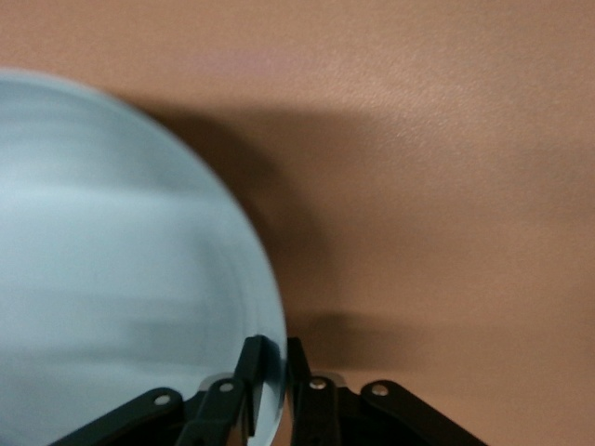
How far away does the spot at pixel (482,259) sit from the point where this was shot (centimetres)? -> About 14.3 cm.
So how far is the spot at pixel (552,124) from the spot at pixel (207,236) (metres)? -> About 0.135 m, straight-line.
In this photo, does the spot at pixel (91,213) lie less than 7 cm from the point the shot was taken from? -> no
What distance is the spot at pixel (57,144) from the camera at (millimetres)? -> 136 mm or so.
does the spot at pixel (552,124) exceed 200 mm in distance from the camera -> no
